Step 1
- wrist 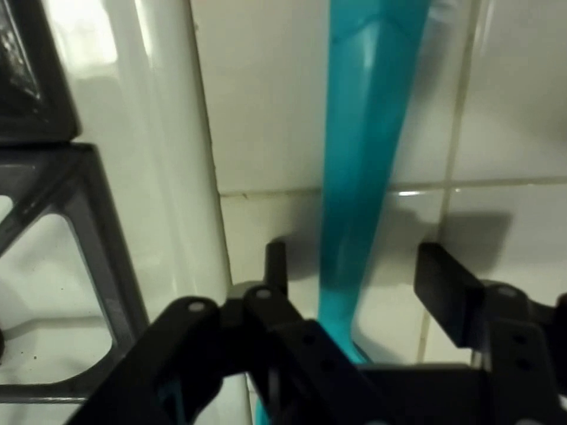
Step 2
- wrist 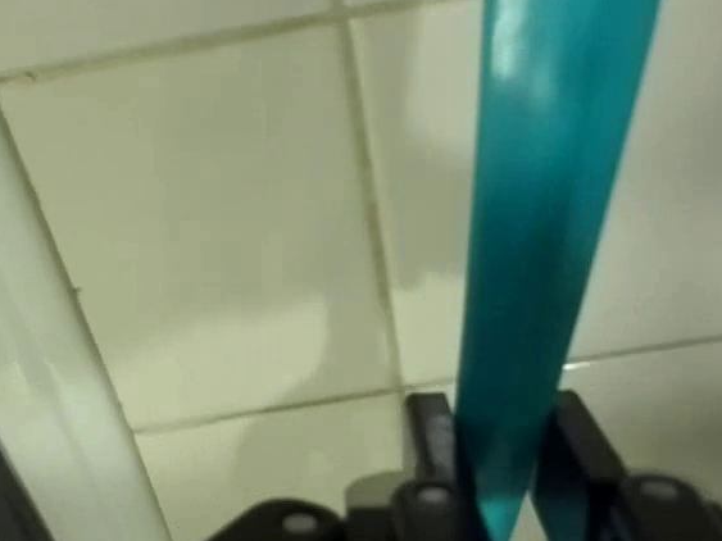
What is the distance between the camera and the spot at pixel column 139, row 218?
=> 0.238 meters
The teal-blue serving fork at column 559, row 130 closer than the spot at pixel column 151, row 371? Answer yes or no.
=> Yes
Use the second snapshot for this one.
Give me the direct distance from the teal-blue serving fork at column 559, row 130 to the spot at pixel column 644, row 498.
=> 0.051 meters
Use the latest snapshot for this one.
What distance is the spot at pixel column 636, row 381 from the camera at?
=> 0.283 meters
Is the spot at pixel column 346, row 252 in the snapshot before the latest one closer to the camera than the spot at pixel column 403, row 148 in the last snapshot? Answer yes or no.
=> Yes
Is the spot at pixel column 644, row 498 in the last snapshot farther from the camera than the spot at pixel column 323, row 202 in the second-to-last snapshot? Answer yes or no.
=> No
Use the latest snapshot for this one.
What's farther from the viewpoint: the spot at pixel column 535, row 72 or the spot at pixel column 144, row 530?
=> The spot at pixel column 144, row 530
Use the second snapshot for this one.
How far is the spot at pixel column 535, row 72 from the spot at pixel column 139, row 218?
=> 0.152 meters
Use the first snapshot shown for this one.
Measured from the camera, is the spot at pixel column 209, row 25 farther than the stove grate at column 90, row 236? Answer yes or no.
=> No
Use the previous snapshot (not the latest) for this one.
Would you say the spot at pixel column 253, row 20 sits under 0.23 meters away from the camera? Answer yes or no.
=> Yes
